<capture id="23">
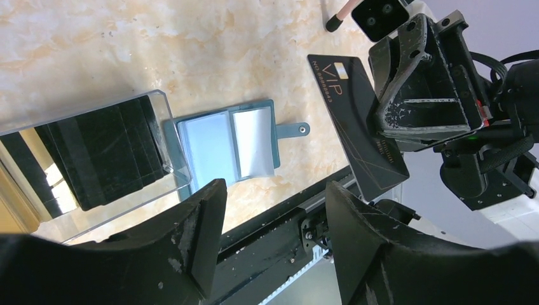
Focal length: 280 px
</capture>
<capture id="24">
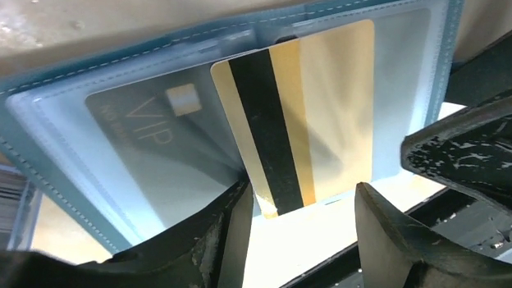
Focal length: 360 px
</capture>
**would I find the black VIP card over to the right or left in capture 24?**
left

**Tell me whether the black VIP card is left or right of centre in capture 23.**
right

